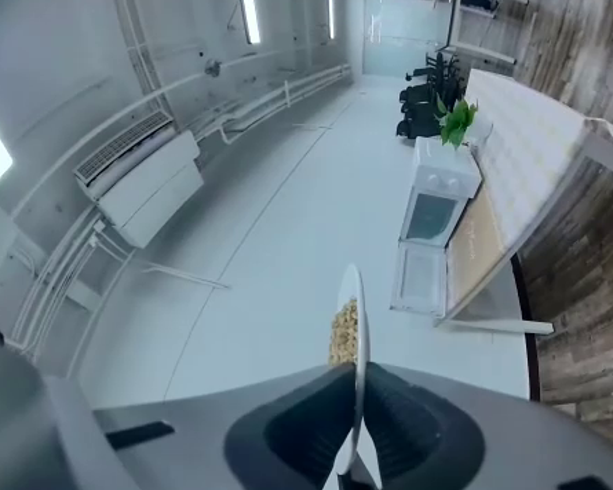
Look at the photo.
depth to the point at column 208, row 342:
3.8 ft.
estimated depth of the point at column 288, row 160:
7.7 ft.
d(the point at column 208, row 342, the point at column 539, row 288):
6.9 ft.
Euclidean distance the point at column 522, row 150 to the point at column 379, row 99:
15.7 ft.
